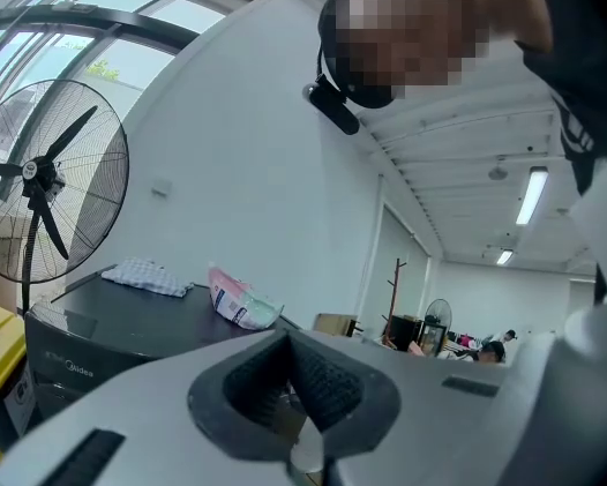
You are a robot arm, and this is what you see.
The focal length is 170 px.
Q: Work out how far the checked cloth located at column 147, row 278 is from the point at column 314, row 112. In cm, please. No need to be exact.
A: ~180 cm
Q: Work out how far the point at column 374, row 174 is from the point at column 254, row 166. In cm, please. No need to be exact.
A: ~163 cm
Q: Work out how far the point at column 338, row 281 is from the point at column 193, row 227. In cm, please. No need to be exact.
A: ~141 cm
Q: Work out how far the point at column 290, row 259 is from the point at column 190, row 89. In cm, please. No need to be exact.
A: ~144 cm
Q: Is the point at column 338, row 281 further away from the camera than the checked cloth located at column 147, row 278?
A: yes
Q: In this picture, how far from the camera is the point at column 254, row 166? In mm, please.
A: ~1127 mm
